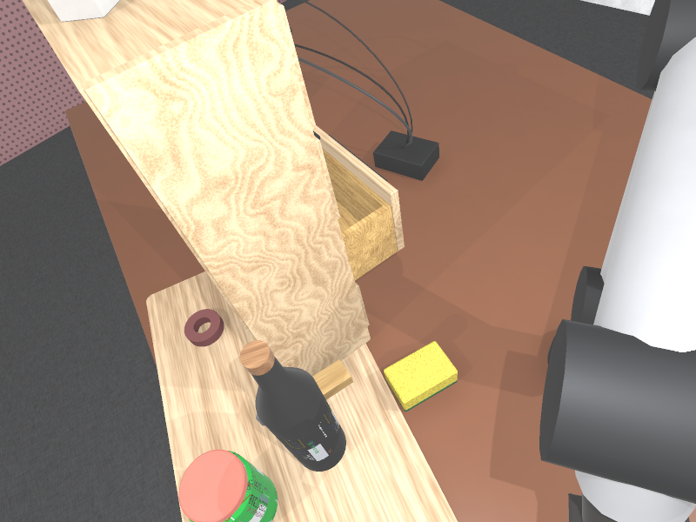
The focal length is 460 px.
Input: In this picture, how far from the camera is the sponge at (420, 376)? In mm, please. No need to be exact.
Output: 686
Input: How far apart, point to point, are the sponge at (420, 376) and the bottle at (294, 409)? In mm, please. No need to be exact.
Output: 244
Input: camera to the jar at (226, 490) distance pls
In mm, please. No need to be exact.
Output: 542
